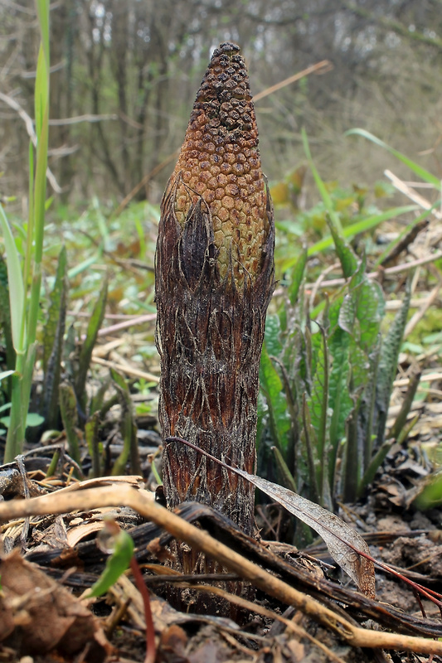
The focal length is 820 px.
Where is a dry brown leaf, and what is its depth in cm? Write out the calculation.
Pixel: (327, 531)
Edge pixels: (232, 468), (375, 594)
Span in the image = sqrt((375 - 232)^2 + (594 - 468)^2) = 191 px
Physical span: about 3.1 cm
Depth = focal length * physical span / span in the image = 820 * 3.1 / 191 = 13.3 cm
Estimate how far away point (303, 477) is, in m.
0.171
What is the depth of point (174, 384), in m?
0.131
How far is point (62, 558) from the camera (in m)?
0.120
